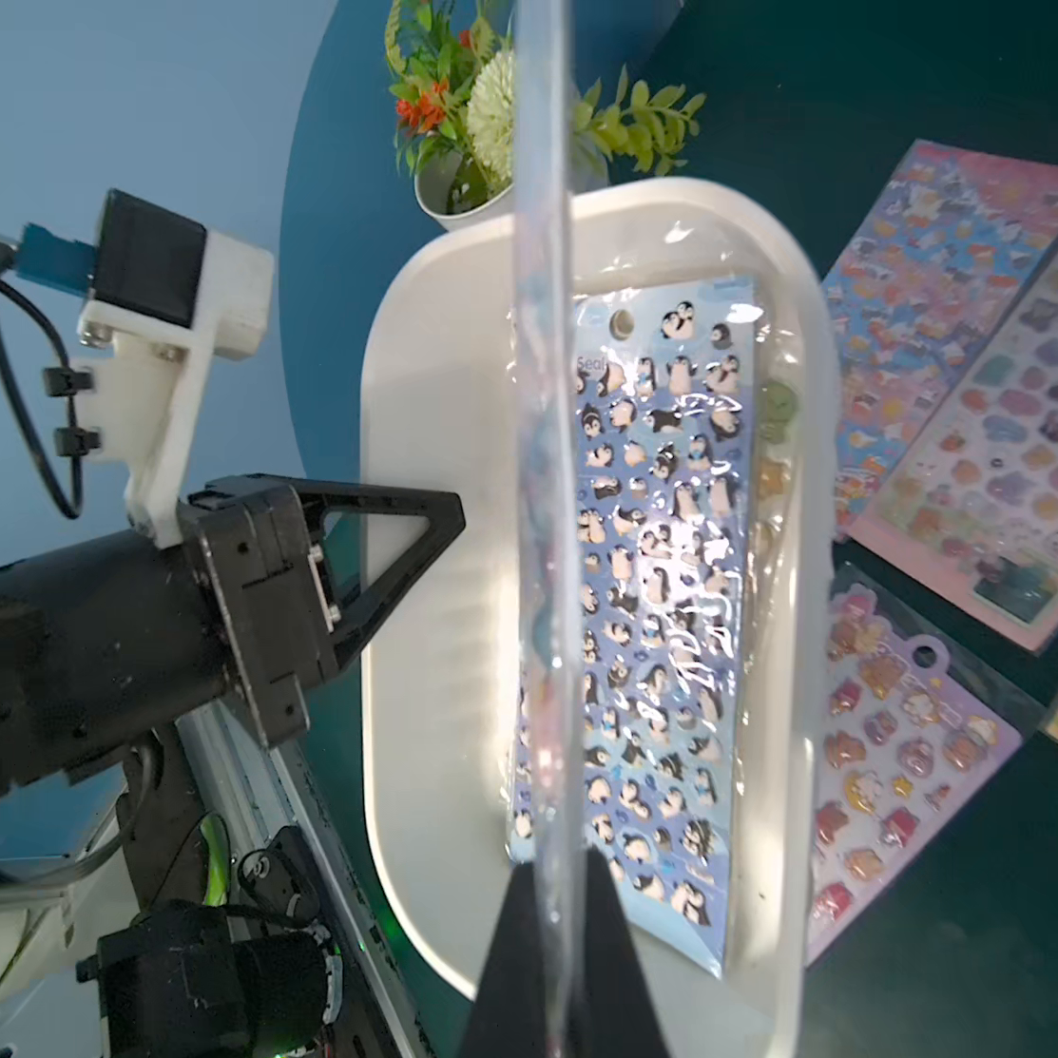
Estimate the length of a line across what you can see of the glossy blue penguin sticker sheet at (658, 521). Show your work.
Actual size: about 19.4 cm
Edges: (639, 926), (670, 285)
Size in the image = sqrt((670 - 639)^2 + (926 - 285)^2) = 642 px
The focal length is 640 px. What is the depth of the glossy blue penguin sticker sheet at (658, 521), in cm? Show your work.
Depth = focal length * actual size / size in the image = 640 * 19.4 / 642 = 19.3 cm
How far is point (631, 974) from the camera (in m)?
0.074
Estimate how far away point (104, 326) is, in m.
0.175
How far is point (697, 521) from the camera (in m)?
0.193
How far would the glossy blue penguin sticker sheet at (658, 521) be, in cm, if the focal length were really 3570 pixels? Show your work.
Depth = focal length * actual size / size in the image = 3570 * 19.4 / 642 = 107.9 cm
